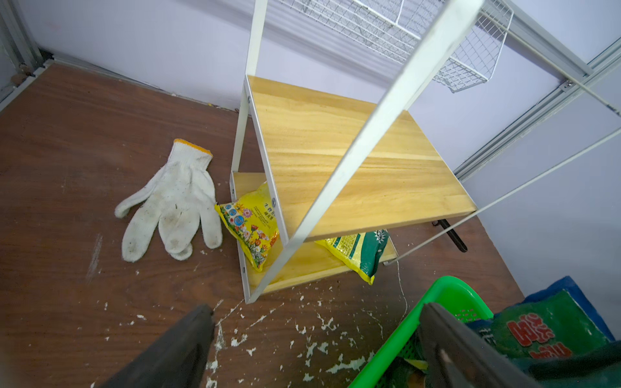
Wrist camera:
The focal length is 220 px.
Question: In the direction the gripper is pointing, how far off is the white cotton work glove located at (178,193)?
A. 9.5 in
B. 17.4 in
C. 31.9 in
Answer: A.

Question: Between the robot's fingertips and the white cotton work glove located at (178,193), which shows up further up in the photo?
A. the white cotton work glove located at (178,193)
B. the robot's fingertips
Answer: A.

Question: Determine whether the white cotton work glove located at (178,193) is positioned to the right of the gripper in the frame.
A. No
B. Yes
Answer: A.

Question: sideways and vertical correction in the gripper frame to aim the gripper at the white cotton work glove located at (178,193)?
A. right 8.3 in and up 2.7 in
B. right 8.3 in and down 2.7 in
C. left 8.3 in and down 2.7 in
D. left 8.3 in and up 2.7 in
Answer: C.

